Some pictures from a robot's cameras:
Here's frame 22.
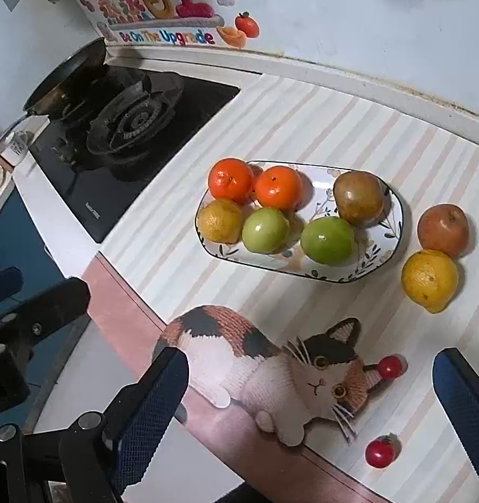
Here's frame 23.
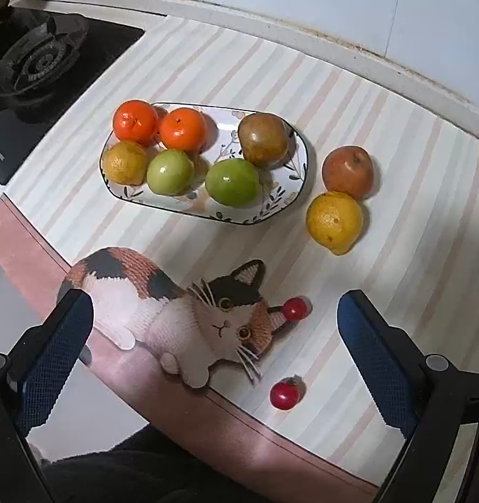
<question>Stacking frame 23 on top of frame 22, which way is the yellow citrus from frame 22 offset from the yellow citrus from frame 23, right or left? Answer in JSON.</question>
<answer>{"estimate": "right"}</answer>
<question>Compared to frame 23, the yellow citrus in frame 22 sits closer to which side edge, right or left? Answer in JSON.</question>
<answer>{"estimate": "right"}</answer>
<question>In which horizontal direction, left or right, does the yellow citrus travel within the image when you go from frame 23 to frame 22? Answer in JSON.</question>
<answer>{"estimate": "right"}</answer>
